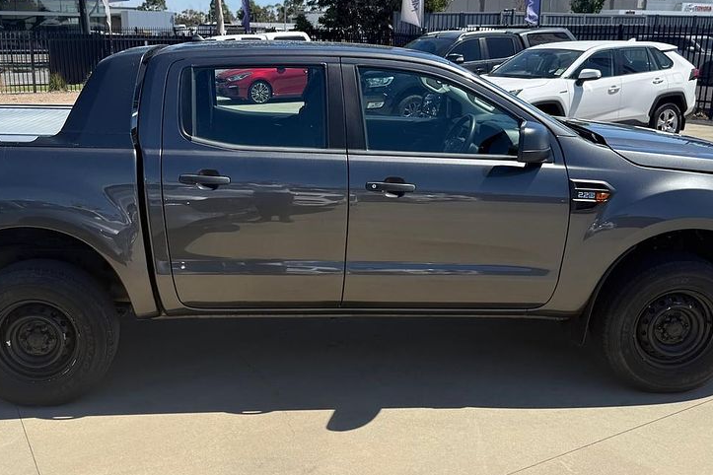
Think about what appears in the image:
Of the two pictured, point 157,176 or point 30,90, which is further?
point 30,90

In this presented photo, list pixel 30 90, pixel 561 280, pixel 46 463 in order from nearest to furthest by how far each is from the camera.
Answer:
pixel 46 463 → pixel 561 280 → pixel 30 90

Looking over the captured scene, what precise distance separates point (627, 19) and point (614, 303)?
4933cm

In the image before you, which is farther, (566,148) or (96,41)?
(96,41)

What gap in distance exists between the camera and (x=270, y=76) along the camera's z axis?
3683 millimetres

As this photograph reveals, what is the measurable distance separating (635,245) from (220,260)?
2.10m

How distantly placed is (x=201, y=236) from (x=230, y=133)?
1.82 ft

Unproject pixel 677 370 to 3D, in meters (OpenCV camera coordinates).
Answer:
(1.67, 0.69, 4.02)

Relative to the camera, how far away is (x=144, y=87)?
141 inches

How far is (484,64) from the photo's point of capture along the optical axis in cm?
1461

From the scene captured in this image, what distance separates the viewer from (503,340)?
4.75 m

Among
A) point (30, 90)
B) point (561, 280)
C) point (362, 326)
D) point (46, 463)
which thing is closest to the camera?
point (46, 463)

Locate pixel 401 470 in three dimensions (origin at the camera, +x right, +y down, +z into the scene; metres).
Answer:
(0.19, 1.02, 3.28)

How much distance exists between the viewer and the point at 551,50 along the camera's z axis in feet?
39.8

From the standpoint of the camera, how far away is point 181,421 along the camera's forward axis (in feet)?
11.8

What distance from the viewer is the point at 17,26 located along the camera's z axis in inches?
1867

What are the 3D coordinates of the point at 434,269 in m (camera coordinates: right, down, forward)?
(0.38, 0.16, 3.71)

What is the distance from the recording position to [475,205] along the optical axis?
3647mm

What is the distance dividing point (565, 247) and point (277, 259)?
1436mm

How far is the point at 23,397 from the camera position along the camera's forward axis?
3.59m

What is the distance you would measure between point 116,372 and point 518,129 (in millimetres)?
2593

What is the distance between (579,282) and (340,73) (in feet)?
5.28
